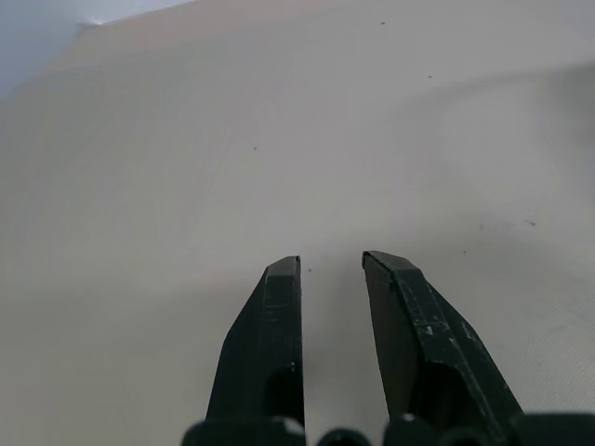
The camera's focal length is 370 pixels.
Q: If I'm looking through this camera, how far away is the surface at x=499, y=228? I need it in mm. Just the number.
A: 155
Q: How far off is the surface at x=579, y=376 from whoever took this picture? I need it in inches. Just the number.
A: 5
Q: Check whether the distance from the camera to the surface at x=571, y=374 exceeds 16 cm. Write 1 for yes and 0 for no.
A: 0
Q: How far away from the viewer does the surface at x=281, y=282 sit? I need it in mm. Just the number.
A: 79
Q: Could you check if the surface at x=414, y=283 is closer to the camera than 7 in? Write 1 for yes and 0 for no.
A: 1
